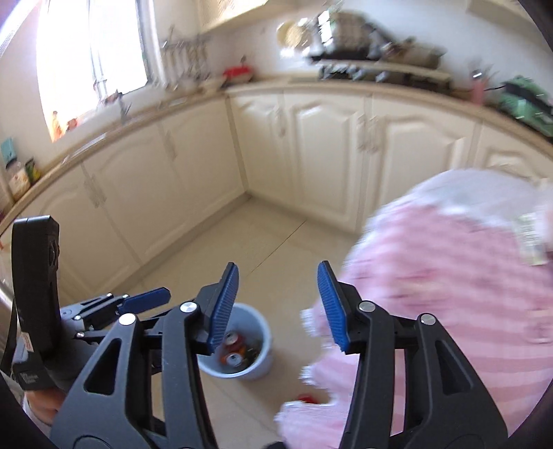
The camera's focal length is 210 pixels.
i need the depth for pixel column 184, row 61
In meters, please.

Pixel column 184, row 61 appears at a camera distance of 1.240 meters.

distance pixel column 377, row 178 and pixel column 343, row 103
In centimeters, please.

The 3D distance between pixel column 377, row 178 and pixel column 343, row 103 comes to 32.5 centimeters.

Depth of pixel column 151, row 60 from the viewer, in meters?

Pixel column 151, row 60 appears at a camera distance of 1.101 meters.

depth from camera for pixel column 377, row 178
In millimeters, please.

From the lens, pixel column 377, row 178 is about 794 millimeters away.

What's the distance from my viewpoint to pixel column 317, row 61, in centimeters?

The camera is separated from pixel column 317, row 61 by 80.2 centimeters.

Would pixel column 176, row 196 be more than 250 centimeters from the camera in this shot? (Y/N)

N.

